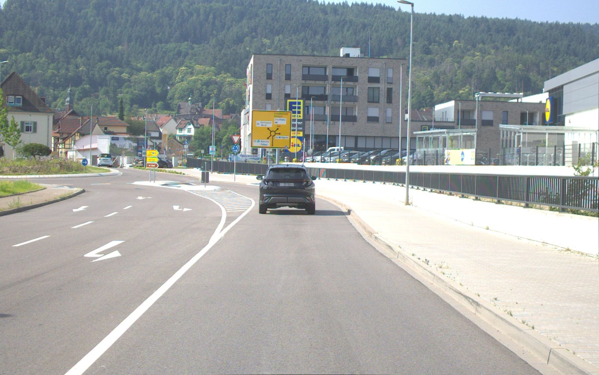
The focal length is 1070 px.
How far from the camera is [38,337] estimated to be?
9640 millimetres

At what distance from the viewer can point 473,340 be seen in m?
9.77

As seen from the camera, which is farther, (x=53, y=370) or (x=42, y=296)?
(x=42, y=296)

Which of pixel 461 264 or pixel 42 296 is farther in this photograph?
pixel 461 264

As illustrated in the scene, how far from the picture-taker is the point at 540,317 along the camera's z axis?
10435mm

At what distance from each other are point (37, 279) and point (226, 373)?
7.17 metres

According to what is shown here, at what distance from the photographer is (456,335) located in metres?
10.1

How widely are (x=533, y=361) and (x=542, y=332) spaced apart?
75 cm

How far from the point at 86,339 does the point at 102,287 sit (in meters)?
4.08

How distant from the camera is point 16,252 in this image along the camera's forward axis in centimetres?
1917

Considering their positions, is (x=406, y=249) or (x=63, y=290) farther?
(x=406, y=249)

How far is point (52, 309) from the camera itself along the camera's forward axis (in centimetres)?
1164

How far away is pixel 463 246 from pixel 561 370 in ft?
38.1

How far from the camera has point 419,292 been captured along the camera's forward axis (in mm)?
13420

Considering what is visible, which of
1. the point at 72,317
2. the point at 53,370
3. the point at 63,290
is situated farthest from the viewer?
the point at 63,290

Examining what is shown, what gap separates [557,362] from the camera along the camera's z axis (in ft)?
27.6

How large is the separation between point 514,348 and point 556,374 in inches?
49.0

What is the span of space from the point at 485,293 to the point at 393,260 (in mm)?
5805

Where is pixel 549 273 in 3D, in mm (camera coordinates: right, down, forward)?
(3542, 1253, 15017)

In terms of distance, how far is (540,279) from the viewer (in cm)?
1409

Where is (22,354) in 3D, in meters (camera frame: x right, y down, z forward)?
(-2.29, 1.41, 8.89)

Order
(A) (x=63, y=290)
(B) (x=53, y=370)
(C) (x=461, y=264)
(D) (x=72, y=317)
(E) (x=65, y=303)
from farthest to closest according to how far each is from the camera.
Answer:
(C) (x=461, y=264) → (A) (x=63, y=290) → (E) (x=65, y=303) → (D) (x=72, y=317) → (B) (x=53, y=370)

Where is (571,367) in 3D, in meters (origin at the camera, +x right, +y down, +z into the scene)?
(2.04, 1.36, 7.96)
